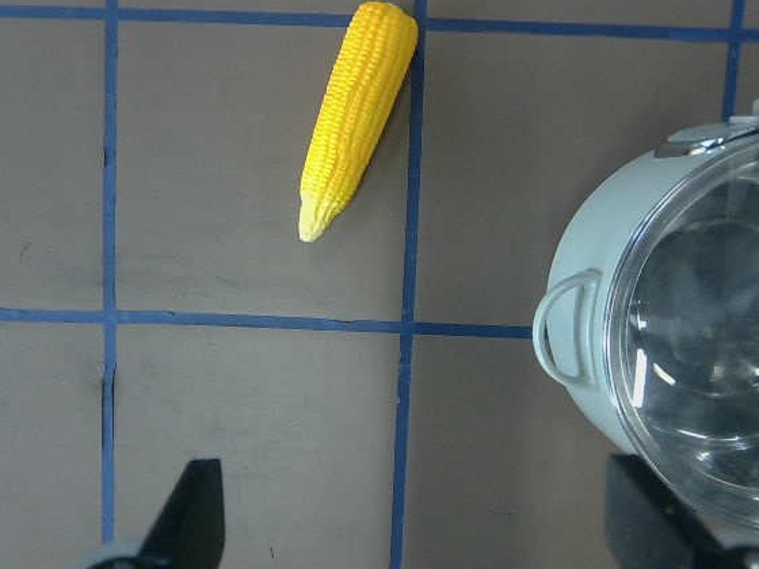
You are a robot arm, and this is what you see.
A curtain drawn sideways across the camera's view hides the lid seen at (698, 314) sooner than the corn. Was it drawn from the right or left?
right
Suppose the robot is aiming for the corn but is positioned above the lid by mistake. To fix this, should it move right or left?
left
